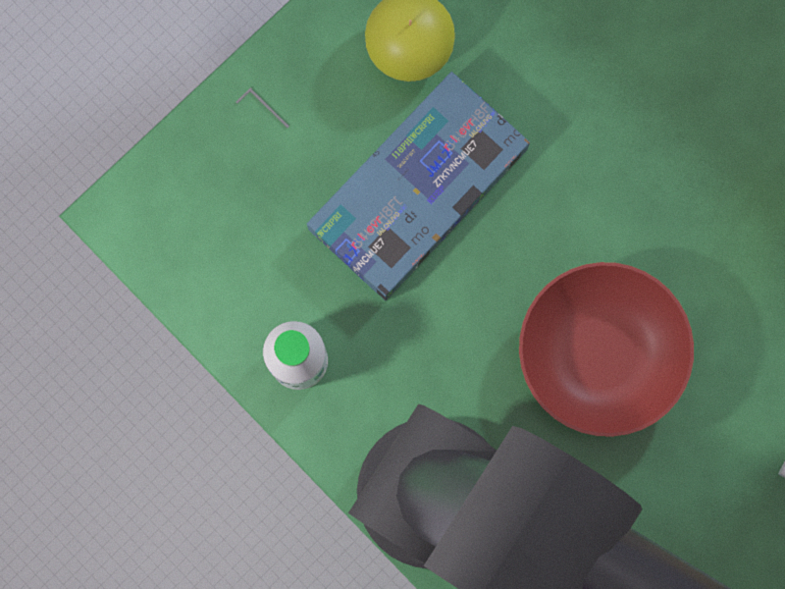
**I'd like the distance from the camera to the hex key at <265, 104>. (Unit: feet) Leave out the unit.**
5.3

**I'd like the distance from the camera to the bottle at <295, 355>. (Unit: feet) Leave out the unit.**
4.8

**I'd like the distance from the camera to the box at <418, 186>. (Unit: feet) Leave out the unit.**
5.1

**I'd like the distance from the camera to pixel <618, 427>. (Unit: feet) Leave out the unit.**
5.1

**I'd like the distance from the camera to the bowl at <606, 348>. (Unit: feet) Leave out the unit.**
5.2

**I'd like the distance from the camera to pixel <273, 335>. (Unit: feet) Leave out the unit.**
4.9

**Which one is deeper in the image, pixel <611, 466> or pixel <601, 520>?**
pixel <611, 466>

